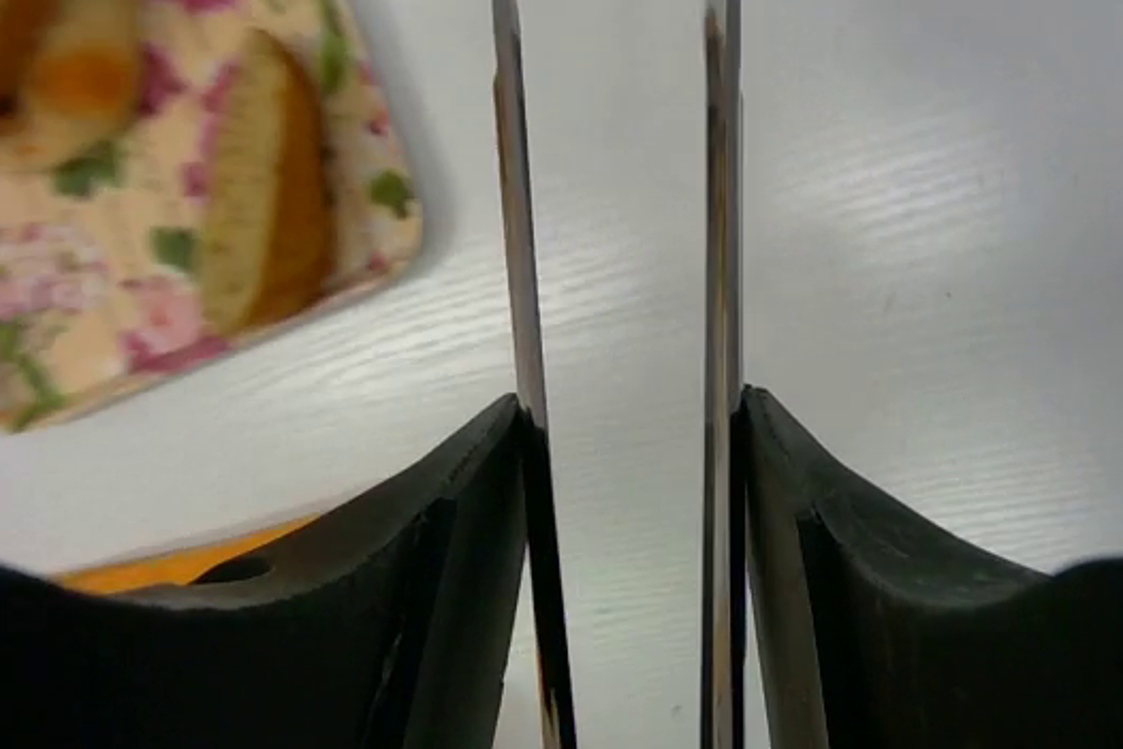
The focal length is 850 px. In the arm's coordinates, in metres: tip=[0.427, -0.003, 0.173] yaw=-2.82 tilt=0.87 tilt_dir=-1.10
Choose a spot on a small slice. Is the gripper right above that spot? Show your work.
Small slice: pixel (267, 205)
Going straight down, the gripper lands at: (727, 344)
Gap right in the picture ~ -0.146 m
Gap up in the picture ~ 0.049 m
Picture right, in the arm's axes = (cos(yaw), sin(yaw)) = (cos(-2.82), sin(-2.82)) = (-0.949, -0.316)
Picture up, in the arm's axes = (-sin(yaw), cos(yaw)) = (0.316, -0.949)
Move = gap right * picture right + gap up * picture up = -0.146 * (-0.949, -0.316) + 0.049 * (0.316, -0.949) = (0.154, 0.000) m
Target = tip + move = (0.427, -0.003) + (0.154, 0.000) = (0.581, -0.003) m
Length of the move = sqrt(0.154**2 + 0.000**2) = 0.154 m
Lined up (within 0.02 m)? 0.154 >= 0.02, so no
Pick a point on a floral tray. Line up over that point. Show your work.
Floral tray: pixel (353, 77)
Going straight down, the gripper lands at: (727, 344)
Gap right in the picture ~ -0.137 m
Gap up in the picture ~ 0.099 m
Picture right, in the arm's axes = (cos(yaw), sin(yaw)) = (cos(-2.82), sin(-2.82)) = (-0.949, -0.316)
Picture up, in the arm's axes = (-sin(yaw), cos(yaw)) = (0.316, -0.949)
Move = gap right * picture right + gap up * picture up = -0.137 * (-0.949, -0.316) + 0.099 * (0.316, -0.949) = (0.161, -0.051) m
Target = tip + move = (0.427, -0.003) + (0.161, -0.051) = (0.588, -0.054) m
Length of the move = sqrt(0.161**2 + (-0.051)**2) = 0.169 m
Lined up before the move (within 0.02 m)? 0.169 >= 0.02, so no
